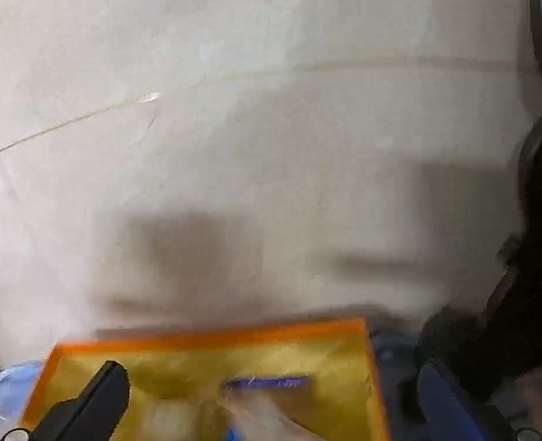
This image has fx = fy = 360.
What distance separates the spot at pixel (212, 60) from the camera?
roughly 26.3 centimetres
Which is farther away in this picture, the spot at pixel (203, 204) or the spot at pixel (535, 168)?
the spot at pixel (203, 204)
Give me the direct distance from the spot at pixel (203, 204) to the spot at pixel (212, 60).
roughly 12.8 centimetres
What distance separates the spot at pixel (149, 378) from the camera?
roughly 33.6 centimetres
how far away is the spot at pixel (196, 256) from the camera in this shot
roughly 34.7 centimetres
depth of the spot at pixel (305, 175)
roughly 30.7 centimetres
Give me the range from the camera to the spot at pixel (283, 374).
roughly 34.4 centimetres
